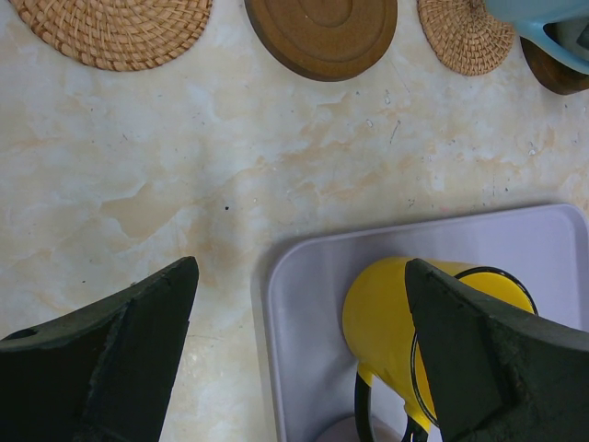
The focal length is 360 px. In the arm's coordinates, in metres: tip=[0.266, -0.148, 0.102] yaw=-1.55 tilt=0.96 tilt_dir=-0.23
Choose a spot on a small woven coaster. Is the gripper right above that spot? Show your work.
Small woven coaster: pixel (466, 32)
Where the gripper would land: (257, 258)
Gap right in the image ~ 0.166 m
Gap up in the image ~ 0.177 m
Image right, in the arm's axes = (cos(yaw), sin(yaw)) = (cos(-1.55), sin(-1.55)) = (0.021, -1.000)
Image up, in the arm's axes = (-sin(yaw), cos(yaw)) = (1.000, 0.021)
Move = gap right * image right + gap up * image up = 0.166 * (0.021, -1.000) + 0.177 * (1.000, 0.021) = (0.180, -0.162) m
Goal = tip + move = (0.266, -0.148) + (0.180, -0.162) = (0.446, -0.310) m
Length of the move = sqrt(0.180**2 + (-0.162)**2) = 0.242 m
Lined up (within 0.02 m)? 0.242 >= 0.02, so no
